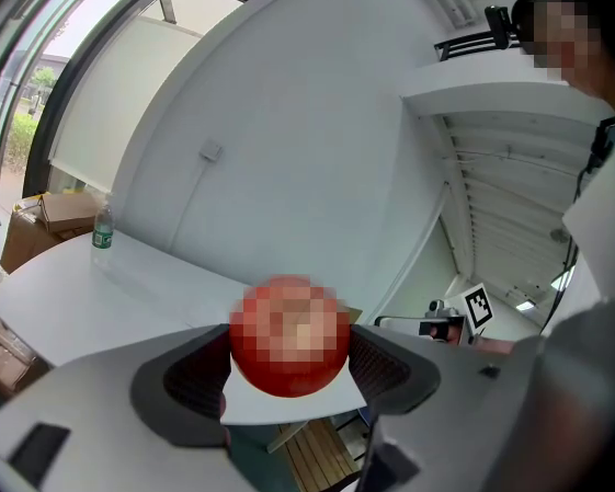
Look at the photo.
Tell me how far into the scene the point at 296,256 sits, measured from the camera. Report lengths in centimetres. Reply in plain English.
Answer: Looking through the camera, the point at 296,256 is about 96.4 cm away.
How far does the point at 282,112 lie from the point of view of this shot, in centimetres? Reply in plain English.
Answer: In this image, the depth of the point at 282,112 is roughly 65.9 cm.
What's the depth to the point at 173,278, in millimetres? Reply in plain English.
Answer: From the lens, the point at 173,278 is about 469 mm away.
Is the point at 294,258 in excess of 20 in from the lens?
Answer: Yep.
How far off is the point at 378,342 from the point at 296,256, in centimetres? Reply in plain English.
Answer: The straight-line distance between the point at 296,256 and the point at 378,342 is 90.7 cm.
